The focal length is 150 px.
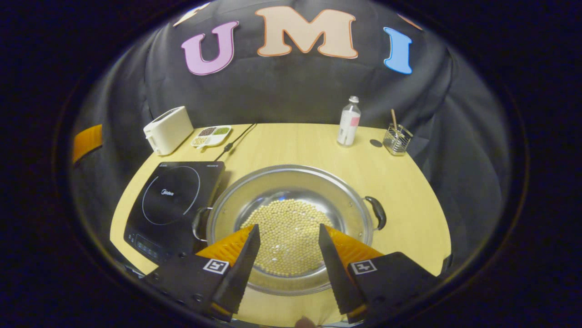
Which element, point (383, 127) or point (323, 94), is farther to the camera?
point (383, 127)

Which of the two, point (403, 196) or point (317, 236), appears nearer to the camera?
point (317, 236)

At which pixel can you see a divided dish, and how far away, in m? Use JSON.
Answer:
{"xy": [211, 135], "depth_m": 0.524}

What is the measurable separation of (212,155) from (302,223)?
0.392 m

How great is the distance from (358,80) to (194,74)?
673 mm

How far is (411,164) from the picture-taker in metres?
0.418

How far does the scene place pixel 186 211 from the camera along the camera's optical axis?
244mm

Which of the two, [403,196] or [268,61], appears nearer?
[403,196]

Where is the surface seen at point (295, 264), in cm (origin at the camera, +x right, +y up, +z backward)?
(0.8, -20.4, -21.4)

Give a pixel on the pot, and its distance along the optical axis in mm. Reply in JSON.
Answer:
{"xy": [291, 214], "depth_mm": 298}

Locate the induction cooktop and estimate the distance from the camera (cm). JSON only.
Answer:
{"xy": [173, 200], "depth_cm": 25.7}

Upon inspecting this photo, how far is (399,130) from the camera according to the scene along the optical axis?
1.510 feet

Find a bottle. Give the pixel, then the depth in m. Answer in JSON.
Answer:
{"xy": [348, 120], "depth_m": 0.416}

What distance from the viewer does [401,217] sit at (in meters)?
0.275

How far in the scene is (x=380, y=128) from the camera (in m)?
0.606

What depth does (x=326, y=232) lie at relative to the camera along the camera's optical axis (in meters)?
0.128

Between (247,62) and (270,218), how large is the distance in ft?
1.919

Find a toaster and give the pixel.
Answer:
(168, 130)

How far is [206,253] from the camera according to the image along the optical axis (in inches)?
3.02

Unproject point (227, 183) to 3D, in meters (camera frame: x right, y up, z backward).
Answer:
(-0.174, -0.050, -0.369)

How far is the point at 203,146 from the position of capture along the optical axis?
47.6 centimetres

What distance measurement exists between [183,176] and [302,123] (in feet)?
1.703

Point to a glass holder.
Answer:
(396, 139)
